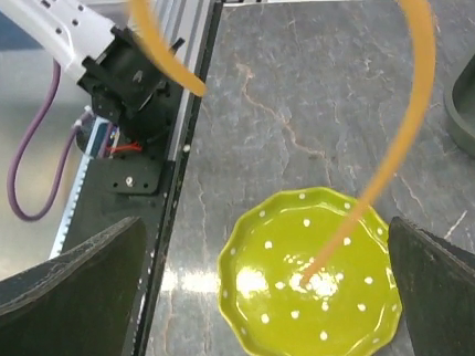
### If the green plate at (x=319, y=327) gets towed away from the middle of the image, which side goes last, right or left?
left

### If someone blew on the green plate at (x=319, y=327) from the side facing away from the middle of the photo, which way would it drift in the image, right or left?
left

